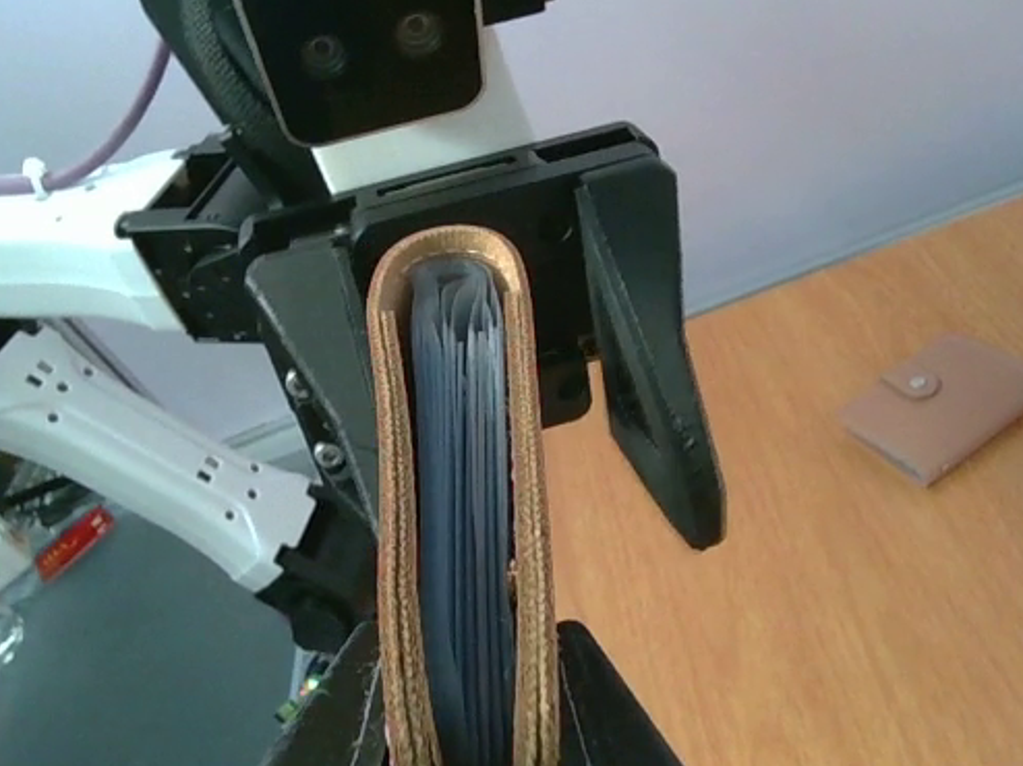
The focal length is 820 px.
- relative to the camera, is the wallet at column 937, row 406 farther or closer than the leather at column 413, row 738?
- Farther.
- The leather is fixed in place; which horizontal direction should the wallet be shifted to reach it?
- Left.
